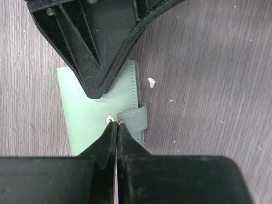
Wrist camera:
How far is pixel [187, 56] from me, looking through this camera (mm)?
~178mm
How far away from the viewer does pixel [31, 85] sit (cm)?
~18.5cm
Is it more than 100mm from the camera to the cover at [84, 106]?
Yes
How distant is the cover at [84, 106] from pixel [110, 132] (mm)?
~57mm
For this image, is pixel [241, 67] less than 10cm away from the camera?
No
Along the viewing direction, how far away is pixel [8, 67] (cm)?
~18.1cm
